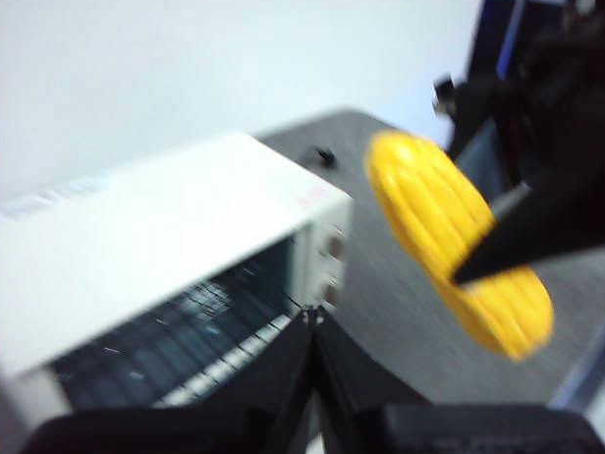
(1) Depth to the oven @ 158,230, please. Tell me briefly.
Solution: Roughly 17.1 in.
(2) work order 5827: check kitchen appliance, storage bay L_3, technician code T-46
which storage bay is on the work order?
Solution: the work order lists storage bay L_3.
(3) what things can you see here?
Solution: a toy corn cob, a white toaster oven, black gripper parts
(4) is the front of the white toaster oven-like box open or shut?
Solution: looks shut
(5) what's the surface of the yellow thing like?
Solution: it's bumpy, with rows of rounded kernel shapes.
